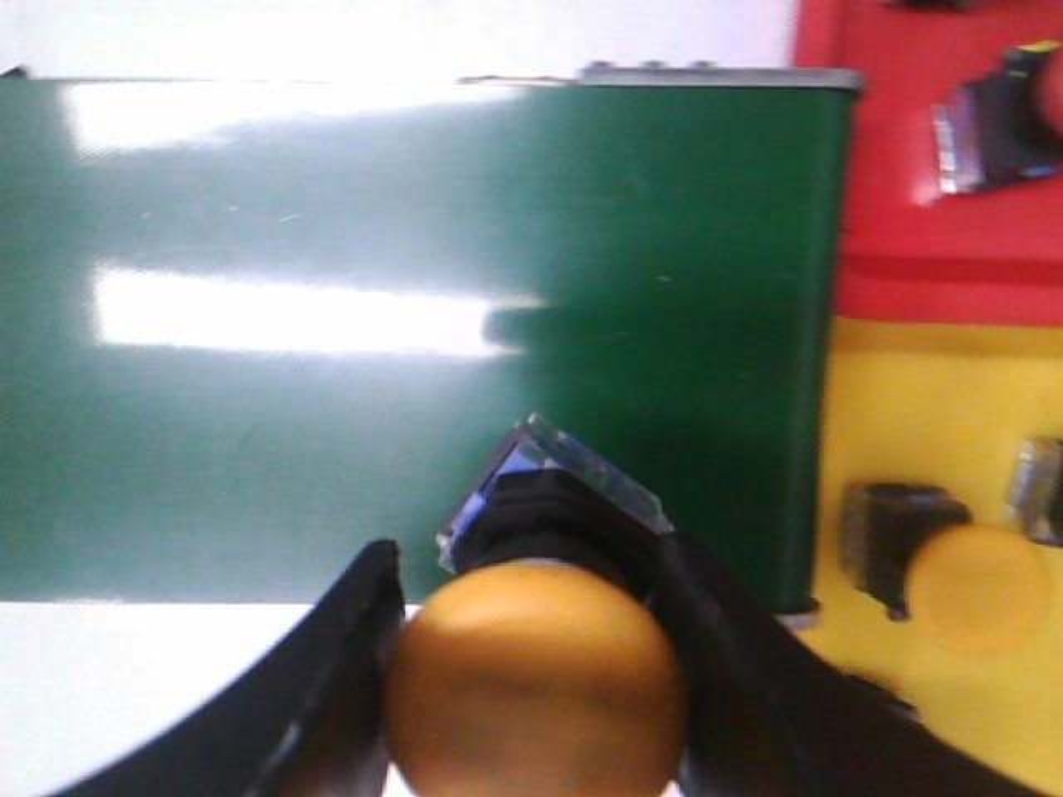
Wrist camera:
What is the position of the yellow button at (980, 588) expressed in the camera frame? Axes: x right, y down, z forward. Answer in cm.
(12.6, 5.8, 22.8)
